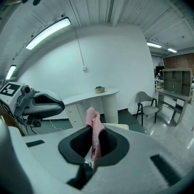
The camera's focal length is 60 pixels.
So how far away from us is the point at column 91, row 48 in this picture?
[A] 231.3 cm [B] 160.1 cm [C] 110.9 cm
[C]
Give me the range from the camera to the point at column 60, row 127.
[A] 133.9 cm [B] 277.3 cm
[A]
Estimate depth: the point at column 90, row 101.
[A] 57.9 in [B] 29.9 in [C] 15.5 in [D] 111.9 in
[A]
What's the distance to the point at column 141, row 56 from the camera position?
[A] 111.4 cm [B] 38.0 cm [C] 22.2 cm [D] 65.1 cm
[A]
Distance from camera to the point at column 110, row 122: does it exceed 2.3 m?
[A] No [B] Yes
[A]
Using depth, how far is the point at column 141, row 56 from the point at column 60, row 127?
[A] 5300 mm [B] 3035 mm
[B]
